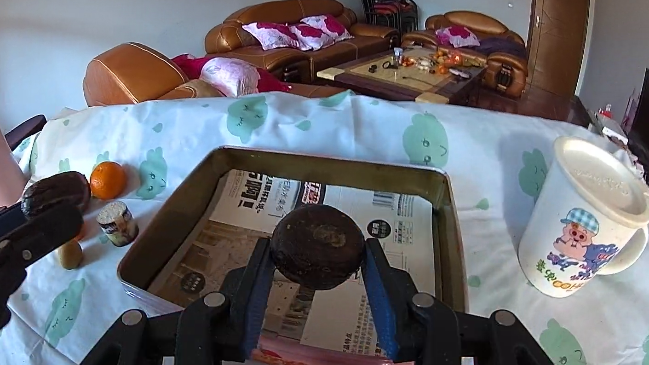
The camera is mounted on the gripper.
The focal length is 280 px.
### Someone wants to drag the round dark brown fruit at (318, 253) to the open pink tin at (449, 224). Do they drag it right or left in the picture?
right

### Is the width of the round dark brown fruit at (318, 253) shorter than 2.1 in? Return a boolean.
true

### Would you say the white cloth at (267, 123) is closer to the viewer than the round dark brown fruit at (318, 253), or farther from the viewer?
farther

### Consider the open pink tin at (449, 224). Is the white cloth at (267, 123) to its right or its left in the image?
left

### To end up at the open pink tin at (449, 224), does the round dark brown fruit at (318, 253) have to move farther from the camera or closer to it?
farther

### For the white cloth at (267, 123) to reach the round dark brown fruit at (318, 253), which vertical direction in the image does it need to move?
down

